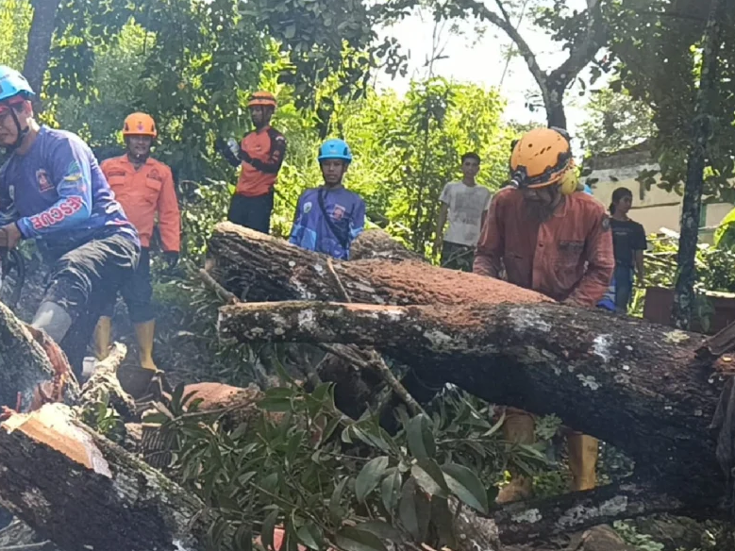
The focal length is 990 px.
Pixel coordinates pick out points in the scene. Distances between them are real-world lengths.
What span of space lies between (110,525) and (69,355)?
2.16 meters

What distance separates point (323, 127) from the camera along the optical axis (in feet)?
27.3

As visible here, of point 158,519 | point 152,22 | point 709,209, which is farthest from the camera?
point 709,209

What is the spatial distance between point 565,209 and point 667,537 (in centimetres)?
152

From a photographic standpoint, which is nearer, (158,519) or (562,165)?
(158,519)

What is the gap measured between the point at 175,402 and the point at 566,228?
2021 millimetres

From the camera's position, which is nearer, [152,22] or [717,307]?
[717,307]

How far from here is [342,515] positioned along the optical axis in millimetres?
2447

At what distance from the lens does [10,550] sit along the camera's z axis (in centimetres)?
343

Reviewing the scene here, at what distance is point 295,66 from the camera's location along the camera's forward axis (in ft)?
24.9

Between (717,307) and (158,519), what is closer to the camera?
(158,519)

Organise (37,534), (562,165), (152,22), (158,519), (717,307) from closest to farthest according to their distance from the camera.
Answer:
(158,519)
(37,534)
(562,165)
(717,307)
(152,22)

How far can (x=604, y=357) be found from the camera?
321cm

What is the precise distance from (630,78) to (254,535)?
5.99 metres

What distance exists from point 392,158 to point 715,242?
4005 millimetres

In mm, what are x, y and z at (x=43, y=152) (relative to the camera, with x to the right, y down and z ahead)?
(-1572, -598, 4687)

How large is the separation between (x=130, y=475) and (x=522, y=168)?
230cm

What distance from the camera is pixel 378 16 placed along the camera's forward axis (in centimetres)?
814

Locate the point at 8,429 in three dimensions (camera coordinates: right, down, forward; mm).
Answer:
(-1121, 484, 3023)

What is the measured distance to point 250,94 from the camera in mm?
8240

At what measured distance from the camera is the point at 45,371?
3900mm

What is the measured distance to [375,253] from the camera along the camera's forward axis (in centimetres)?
454

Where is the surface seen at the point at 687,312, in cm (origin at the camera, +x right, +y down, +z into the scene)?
(210, 24, 667)
